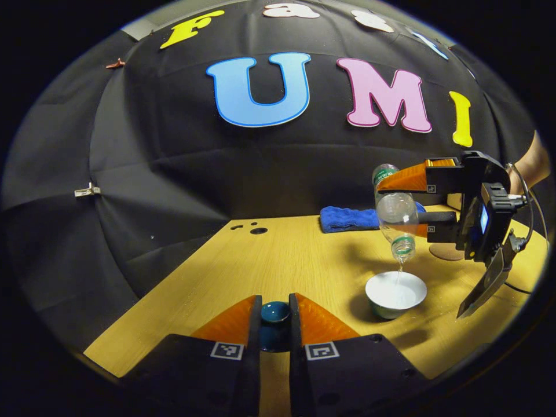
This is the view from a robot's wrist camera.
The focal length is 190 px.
depth of the folded blue cloth seen at (349, 219)
Answer: 20.2 inches
If I'm looking through this camera, how far away is the greenish outer wall seen at (395, 294)?
Answer: 6.6 inches
In this picture, how far from the camera is the spot at (359, 299)?
Answer: 8.5 inches
Which object, the light wooden desk seen at (271, 260) or the spot at (233, 95), has more distance to the camera?
Answer: The spot at (233, 95)
The small dark teal teacup lid seen at (275, 313) vs the spot at (393, 177): is the first one nearer the camera? Write 1 for yes and 0 for no.
Answer: 1
Compared with the spot at (207, 229), is the spot at (407, 175) farther from the camera? Write 1 for yes and 0 for no.
Answer: 0
Distance from camera: which is greater, the spot at (202, 295) or the spot at (395, 302)?
Answer: The spot at (202, 295)
I'm wondering how far the folded blue cloth seen at (349, 219) is from the spot at (207, 229).
Answer: 20.4 inches
